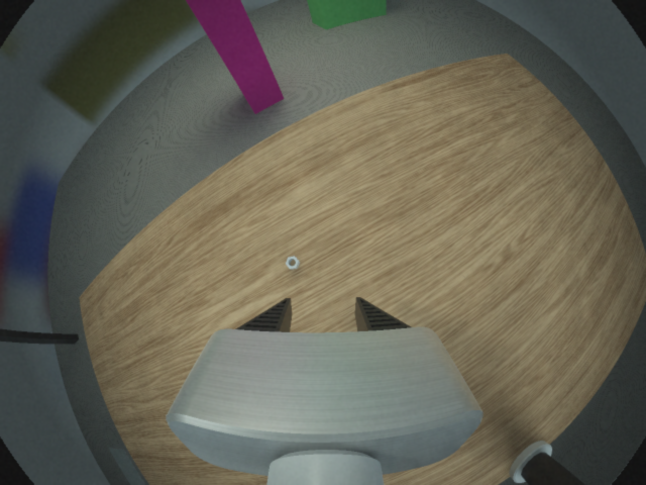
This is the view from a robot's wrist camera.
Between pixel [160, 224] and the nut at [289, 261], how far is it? 0.294m
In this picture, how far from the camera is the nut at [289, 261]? 0.321m
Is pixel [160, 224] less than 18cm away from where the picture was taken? no
